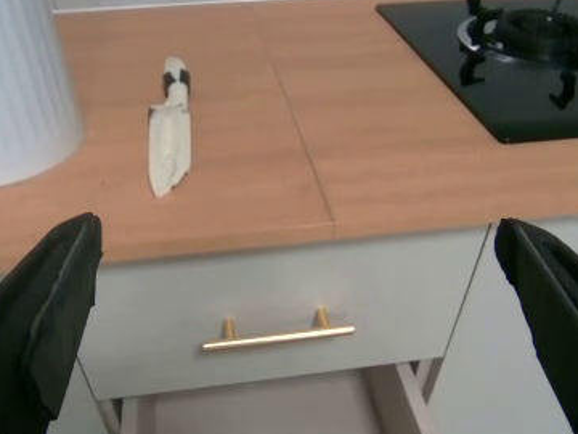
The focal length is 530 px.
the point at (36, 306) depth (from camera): 93 mm
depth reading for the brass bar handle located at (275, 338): 428 mm
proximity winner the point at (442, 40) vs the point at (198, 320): The point at (198, 320)
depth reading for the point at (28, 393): 87 mm
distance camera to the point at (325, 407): 614 mm
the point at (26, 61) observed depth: 373 mm
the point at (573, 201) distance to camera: 399 mm
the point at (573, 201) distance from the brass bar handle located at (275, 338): 247 mm
